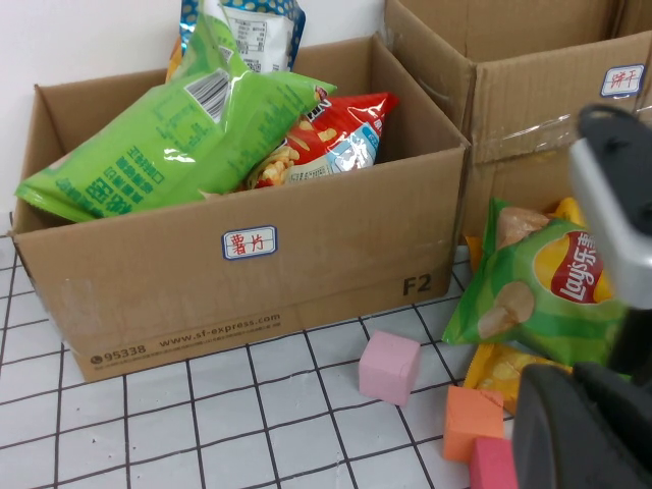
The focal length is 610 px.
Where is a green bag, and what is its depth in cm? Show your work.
Location: (537, 292)
Edge pixels: (527, 346), (564, 221)
Apparent span = sqrt((564 - 527)^2 + (346 - 221)^2) = 130 px
Physical span ≈ 9.8 cm
Depth = focal length * physical span / apparent span = 610 * 9.8 / 130 = 46.0 cm
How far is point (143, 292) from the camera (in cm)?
42.6
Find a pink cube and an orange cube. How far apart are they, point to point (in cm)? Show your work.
Pink cube: at (390, 357), depth ≈ 44.1 cm
Orange cube: at (474, 412), depth ≈ 40.4 cm
Offset in the image plane ≈ 5.8 cm
Depth offset = 44.1 - 40.4 = 3.7 cm
Distance = sqrt(offset in the image plane^2 + depth offset^2) = sqrt(5.8^2 + 3.7^2) = 6.9 cm
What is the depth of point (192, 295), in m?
0.442
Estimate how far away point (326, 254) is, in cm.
45.2
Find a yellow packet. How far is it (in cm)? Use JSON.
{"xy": [496, 367], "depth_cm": 44.8}
